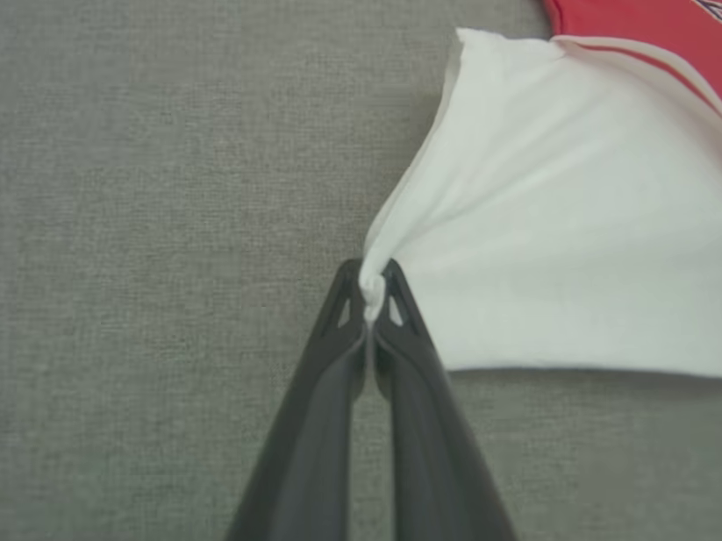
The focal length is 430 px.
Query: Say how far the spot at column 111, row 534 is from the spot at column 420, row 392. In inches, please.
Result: approx. 4.5 inches
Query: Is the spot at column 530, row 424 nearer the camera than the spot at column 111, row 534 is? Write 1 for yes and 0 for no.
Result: 0
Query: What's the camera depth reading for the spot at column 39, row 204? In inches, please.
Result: approx. 6.0 inches
